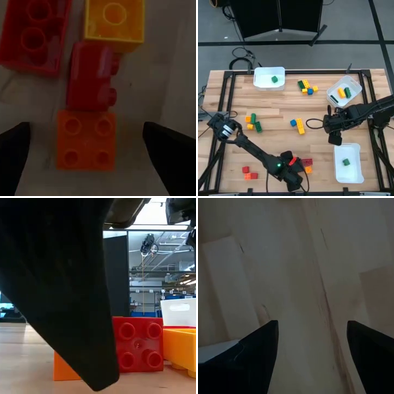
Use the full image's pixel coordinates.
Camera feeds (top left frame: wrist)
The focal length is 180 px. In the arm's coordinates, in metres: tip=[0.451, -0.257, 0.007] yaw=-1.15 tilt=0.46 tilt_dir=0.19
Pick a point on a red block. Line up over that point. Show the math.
Red block: at (91, 77)
Spot straight below the gripper: (88, 130)
Offset right in the picture ≈ -0.006 m
Offset up in the picture ≈ 0.026 m
Picture right, in the arm's axes = (cos(yaw), sin(yaw)) = (cos(-1.15), sin(-1.15)) = (0.408, -0.913)
Picture up, in the arm's axes = (-sin(yaw), cos(yaw)) = (0.913, 0.408)
Move = offset right × picture right + offset up × picture up = -0.006 × (0.408, -0.913) + 0.026 × (0.913, 0.408) = (0.021, 0.016) m
Goal = tip + move = (0.451, -0.257) + (0.021, 0.016) = (0.472, -0.241) m
Length of the move = √(0.021² + 0.016²) = 0.026 m
Lined up before the move (within 0.02 m)? 0.026 ≥ 0.02, so no
